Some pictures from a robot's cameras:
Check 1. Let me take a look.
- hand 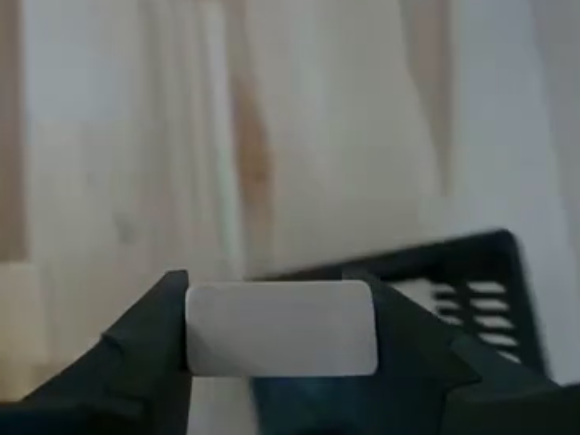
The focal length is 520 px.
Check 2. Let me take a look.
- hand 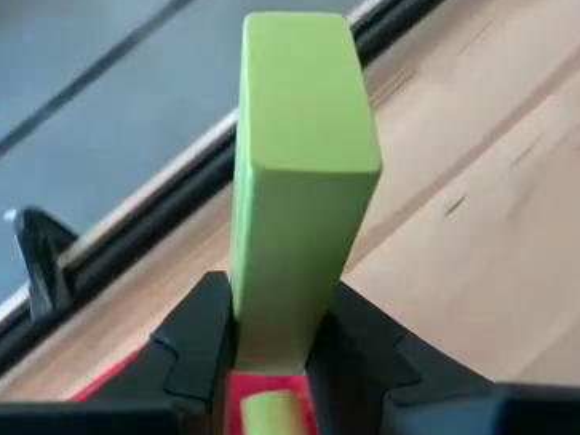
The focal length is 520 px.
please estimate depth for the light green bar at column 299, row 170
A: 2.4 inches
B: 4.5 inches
A
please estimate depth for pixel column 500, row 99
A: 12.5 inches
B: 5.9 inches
A
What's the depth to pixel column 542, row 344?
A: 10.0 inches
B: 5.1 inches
A
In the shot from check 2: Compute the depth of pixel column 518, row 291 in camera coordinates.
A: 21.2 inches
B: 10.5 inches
B
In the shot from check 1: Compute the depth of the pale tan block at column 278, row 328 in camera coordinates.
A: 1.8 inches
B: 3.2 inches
B
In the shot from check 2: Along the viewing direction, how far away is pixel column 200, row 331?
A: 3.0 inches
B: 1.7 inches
A
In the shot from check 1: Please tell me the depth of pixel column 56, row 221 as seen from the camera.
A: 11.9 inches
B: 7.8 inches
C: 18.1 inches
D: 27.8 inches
B
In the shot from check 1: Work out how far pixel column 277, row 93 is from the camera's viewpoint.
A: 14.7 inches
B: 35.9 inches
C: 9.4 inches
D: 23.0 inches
C
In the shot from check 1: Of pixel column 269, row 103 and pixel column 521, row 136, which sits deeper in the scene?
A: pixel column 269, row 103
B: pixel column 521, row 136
B
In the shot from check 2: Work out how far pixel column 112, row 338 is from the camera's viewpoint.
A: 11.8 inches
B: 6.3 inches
A
